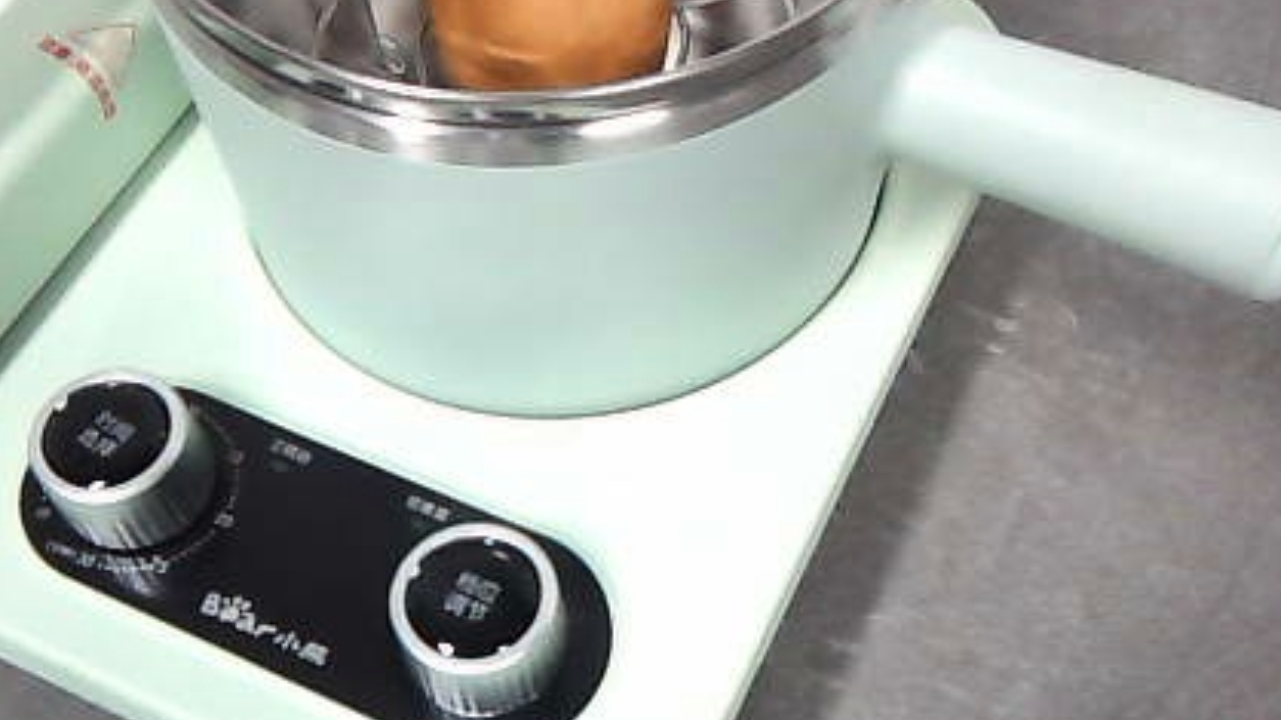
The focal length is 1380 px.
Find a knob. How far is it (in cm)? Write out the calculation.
Pixel: (121, 454)
Opposite edges: (69, 386), (179, 533)
Size in the image = sqrt((179 - 69)**2 + (533 - 386)**2) = 184 px
True size ~ 3.8 cm
Depth = focal length * true size / size in the image = 1380 * 3.8 / 184 = 28.5 cm
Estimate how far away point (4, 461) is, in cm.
30.4
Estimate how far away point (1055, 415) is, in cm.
36.1
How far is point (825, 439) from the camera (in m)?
0.30
